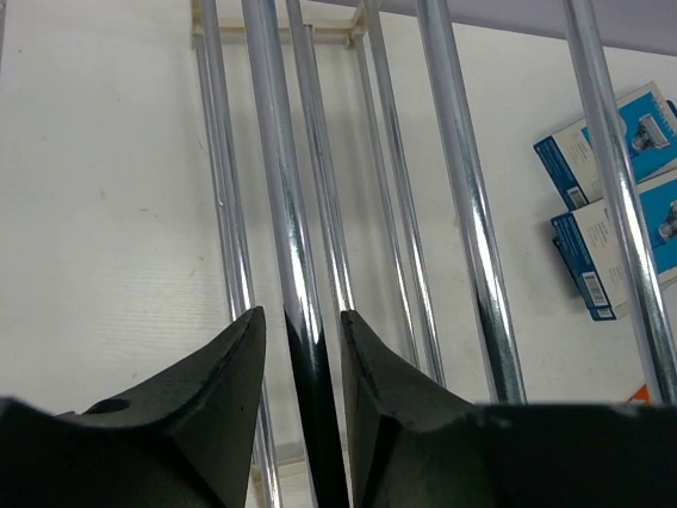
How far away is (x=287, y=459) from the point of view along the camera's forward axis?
44.9 centimetres

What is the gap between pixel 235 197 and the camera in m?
0.48

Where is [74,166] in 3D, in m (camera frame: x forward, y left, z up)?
(0.445, 0.257, 0.085)

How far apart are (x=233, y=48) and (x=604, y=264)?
0.46 metres

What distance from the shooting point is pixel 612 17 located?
0.60m

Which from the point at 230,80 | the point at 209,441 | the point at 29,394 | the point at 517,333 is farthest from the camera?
the point at 517,333

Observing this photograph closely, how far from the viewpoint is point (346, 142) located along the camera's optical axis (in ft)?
1.72

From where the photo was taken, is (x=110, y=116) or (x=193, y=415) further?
(x=110, y=116)

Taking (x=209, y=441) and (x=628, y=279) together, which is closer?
(x=209, y=441)

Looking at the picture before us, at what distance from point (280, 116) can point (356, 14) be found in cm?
47.9

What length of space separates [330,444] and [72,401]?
0.38m

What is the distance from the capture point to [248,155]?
1.612 feet

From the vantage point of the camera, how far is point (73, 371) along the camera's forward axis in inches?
16.30

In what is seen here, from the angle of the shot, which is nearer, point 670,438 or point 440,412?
point 670,438

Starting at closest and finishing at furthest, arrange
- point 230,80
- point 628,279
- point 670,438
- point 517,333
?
point 670,438 → point 628,279 → point 230,80 → point 517,333

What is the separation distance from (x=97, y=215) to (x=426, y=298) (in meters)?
0.35

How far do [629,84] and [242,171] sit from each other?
21.40 inches

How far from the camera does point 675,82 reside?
2.214 feet

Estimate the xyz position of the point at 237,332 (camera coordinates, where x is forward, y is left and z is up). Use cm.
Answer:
(11.8, 2.6, -2.0)

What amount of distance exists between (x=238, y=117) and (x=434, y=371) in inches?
13.44

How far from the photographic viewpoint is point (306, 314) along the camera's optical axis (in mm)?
124

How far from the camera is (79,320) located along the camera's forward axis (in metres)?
0.42

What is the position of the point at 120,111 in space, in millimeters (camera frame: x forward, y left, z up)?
(465, 220, 144)
